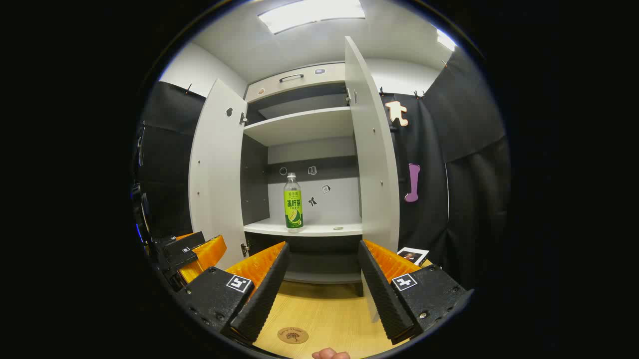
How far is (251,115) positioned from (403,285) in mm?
864

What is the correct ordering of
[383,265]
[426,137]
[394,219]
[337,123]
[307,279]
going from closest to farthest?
[383,265], [394,219], [307,279], [337,123], [426,137]

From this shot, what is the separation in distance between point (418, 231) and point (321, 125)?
1.122 metres

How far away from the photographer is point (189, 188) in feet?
1.172

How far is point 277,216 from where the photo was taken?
2.827 ft

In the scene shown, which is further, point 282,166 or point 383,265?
point 282,166

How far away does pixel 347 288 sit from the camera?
1.755 ft

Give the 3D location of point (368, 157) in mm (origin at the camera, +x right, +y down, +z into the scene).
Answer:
(103, -60, 320)

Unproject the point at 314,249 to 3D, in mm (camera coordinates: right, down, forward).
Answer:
(-34, 434, 830)

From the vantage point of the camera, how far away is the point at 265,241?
76.4 cm

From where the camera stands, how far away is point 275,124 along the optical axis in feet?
1.983

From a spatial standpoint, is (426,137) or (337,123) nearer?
(337,123)

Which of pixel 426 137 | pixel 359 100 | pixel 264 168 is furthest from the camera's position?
pixel 426 137

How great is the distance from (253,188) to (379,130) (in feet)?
2.244

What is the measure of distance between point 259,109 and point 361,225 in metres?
0.789

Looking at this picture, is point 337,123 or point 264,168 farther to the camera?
point 264,168

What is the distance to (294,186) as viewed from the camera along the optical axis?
0.521 m

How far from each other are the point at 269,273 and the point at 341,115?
603 millimetres

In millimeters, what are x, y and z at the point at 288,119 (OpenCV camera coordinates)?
(-127, -284, 572)

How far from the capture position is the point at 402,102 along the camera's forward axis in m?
1.078

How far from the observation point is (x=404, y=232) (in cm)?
102.5

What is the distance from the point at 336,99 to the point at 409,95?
39.67 inches

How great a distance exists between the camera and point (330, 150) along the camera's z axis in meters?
0.814
